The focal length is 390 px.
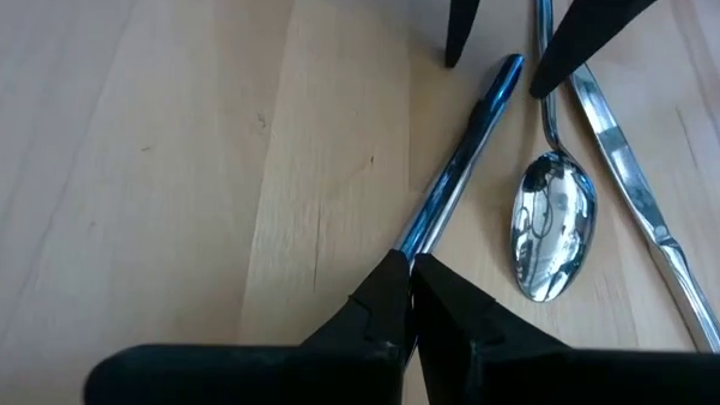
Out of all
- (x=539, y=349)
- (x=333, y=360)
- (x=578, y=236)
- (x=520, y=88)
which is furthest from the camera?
(x=520, y=88)

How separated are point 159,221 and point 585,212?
0.12 meters

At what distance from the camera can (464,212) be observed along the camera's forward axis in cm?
12.7

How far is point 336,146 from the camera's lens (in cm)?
11.9

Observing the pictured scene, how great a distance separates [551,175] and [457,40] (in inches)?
2.32

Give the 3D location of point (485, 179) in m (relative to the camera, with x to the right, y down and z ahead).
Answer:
(0.044, -0.008, 0.135)

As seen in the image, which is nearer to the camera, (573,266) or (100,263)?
(100,263)

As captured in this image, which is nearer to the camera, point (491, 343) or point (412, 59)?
point (491, 343)

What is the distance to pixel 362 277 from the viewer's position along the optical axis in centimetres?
10.7

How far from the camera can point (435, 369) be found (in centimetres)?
7.5

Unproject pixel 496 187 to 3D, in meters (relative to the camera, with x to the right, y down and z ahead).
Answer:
(0.048, -0.005, 0.136)

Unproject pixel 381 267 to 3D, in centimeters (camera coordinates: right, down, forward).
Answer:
(0.5, 1.5, 9.2)

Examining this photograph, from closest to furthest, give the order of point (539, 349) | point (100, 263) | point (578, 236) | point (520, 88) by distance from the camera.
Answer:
1. point (539, 349)
2. point (100, 263)
3. point (578, 236)
4. point (520, 88)

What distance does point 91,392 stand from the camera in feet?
0.12

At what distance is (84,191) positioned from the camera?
94mm

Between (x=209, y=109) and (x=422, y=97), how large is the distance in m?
0.07

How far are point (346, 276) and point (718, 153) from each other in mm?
198

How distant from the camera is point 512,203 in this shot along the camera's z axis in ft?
0.45

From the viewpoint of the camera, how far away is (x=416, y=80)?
0.14 metres

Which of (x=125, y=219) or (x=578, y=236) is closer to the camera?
(x=125, y=219)

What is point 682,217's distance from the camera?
6.31 inches

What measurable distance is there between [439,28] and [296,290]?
0.12 metres

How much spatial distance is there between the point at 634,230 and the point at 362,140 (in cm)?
11.5
